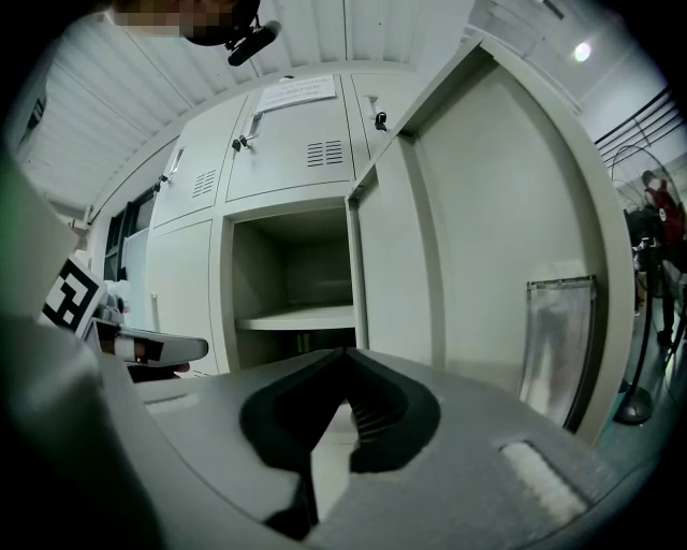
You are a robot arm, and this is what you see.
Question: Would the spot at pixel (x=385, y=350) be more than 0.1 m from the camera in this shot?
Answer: Yes

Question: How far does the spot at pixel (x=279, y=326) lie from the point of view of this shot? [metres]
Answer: It's about 0.29 m away.

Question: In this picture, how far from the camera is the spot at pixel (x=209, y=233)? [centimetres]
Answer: Depth: 26 cm.

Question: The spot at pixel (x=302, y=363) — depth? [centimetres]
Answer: Maybe 8 cm.

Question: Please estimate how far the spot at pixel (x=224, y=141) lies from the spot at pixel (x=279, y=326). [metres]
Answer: It comes to 0.46 m.

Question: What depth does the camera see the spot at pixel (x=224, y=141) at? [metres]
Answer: 0.28 m, roughly.

